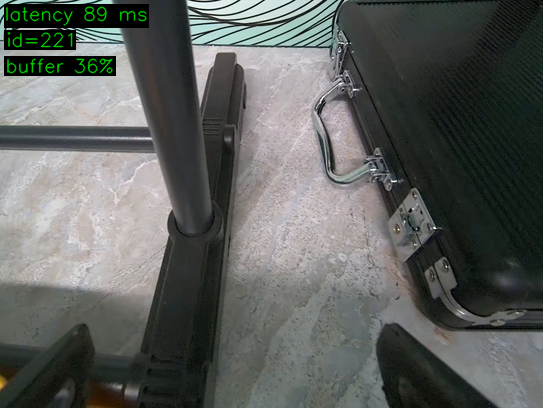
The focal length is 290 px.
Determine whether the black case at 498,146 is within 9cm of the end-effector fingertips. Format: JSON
{"answer": false}
